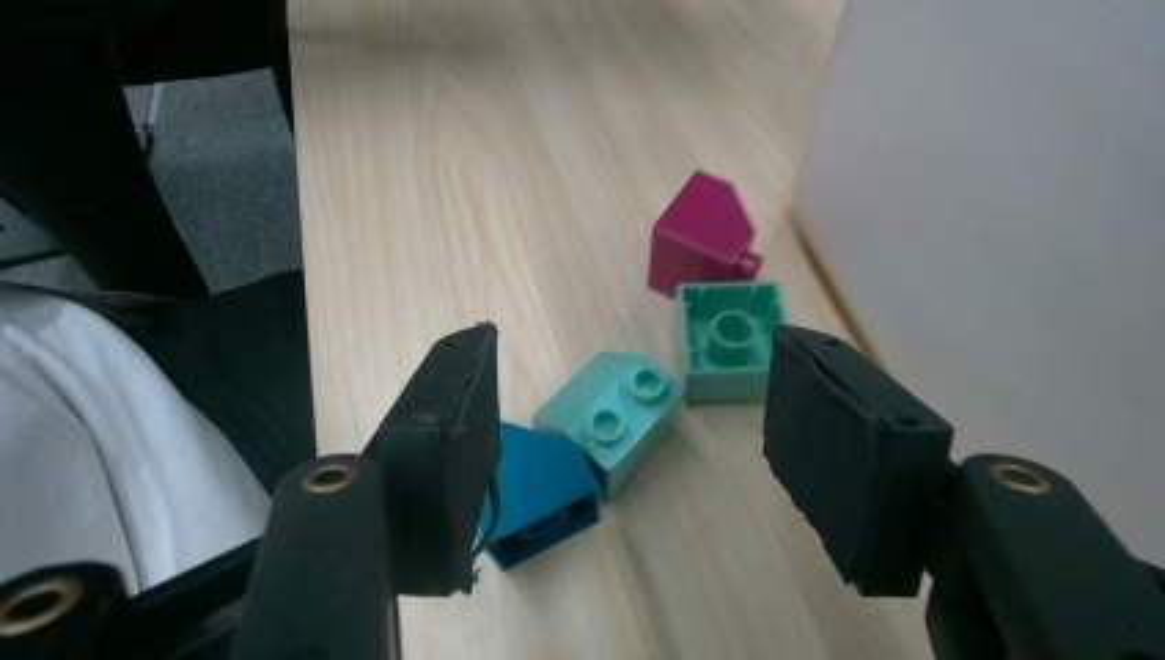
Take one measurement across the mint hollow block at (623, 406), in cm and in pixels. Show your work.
Physical size ≈ 2.9 cm
Edges: (584, 446), (662, 368)
Apparent size = √((662 − 584)² + (446 − 368)²) = 110 px
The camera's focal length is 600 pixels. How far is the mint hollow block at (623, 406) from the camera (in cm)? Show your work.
Distance = focal length × physical size / apparent size = 600 × 2.9 / 110 = 15.8 cm
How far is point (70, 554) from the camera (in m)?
0.18
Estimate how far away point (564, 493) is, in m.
0.15
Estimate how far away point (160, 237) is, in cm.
37.8
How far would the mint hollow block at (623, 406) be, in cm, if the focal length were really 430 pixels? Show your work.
Distance = focal length × physical size / apparent size = 430 × 2.9 / 110 = 11.3 cm
